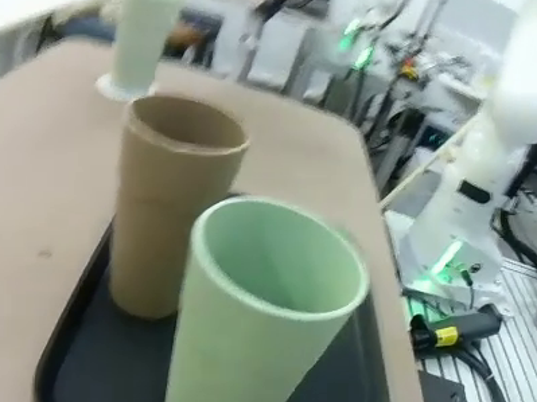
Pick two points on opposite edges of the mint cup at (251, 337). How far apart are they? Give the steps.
Real size ≈ 7.4 cm
Endpoints: (184, 286), (303, 376)
Size in the image = √((303 - 184)² + (376 - 286)²) = 149 px
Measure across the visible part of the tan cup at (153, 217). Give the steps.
Real size ≈ 16.9 cm
Endpoints: (120, 307), (197, 101)
Size in the image = √((197 - 120)² + (307 - 101)²) = 220 px
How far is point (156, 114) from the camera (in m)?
0.33
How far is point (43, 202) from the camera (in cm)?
44.7
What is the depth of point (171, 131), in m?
0.35
